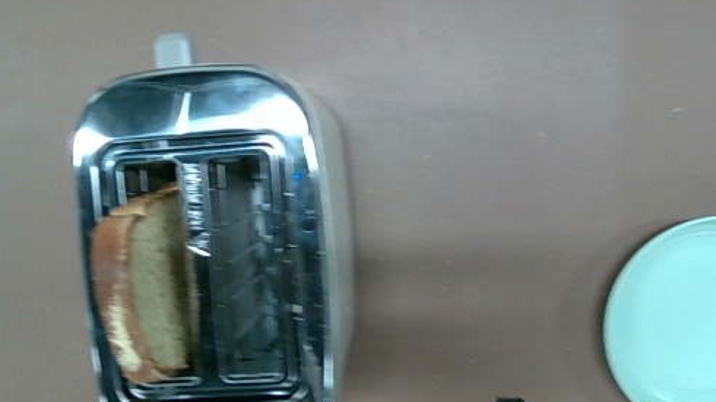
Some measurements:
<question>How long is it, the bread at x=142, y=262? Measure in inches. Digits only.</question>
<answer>4.0</answer>
